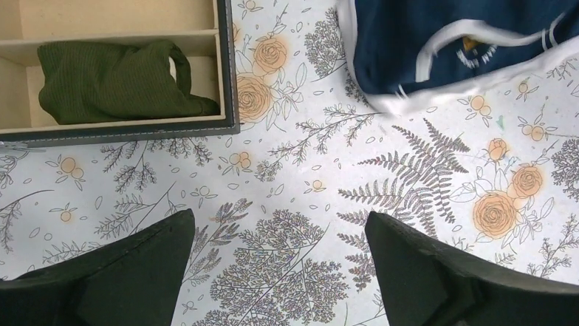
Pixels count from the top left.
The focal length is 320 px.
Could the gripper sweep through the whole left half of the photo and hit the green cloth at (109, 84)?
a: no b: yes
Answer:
b: yes
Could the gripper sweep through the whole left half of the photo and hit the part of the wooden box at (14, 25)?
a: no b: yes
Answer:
b: yes
